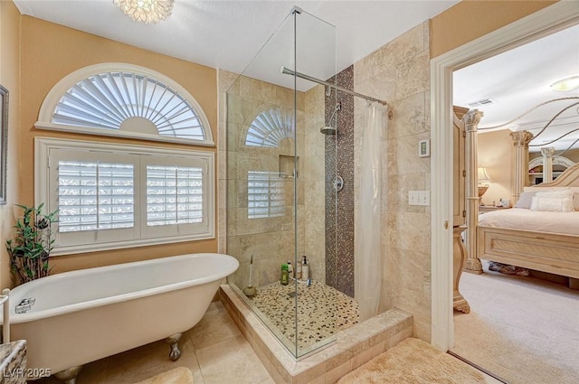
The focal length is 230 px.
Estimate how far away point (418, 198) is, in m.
1.781
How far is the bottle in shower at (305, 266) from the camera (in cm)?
221.3
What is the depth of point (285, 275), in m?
2.273
